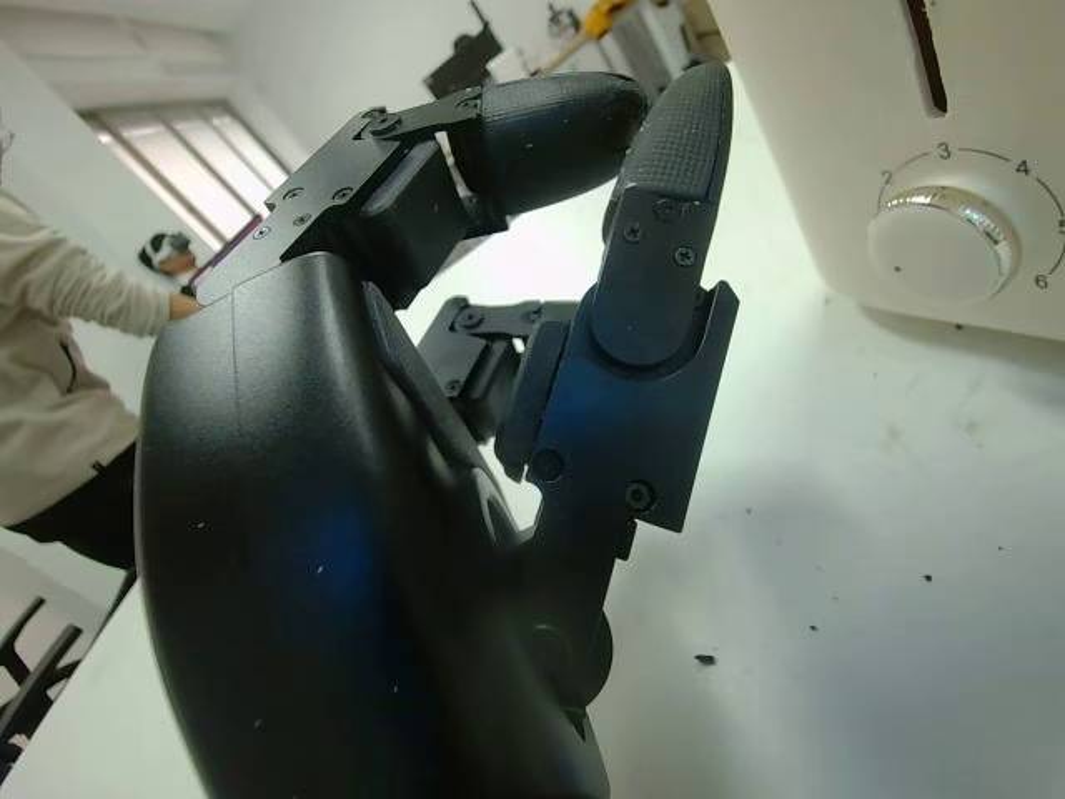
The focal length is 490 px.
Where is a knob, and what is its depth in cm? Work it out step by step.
Location: (941, 242)
Opposite edges: (917, 295), (969, 192)
Apparent span = sqrt((969 - 917)**2 + (295 - 192)**2) = 115 px
Actual span ~ 2.6 cm
Distance from the camera = focal length * actual span / apparent span = 490 * 2.6 / 115 = 11.1 cm
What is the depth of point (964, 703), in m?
0.095
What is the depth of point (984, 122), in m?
0.091
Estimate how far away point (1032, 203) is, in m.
0.092
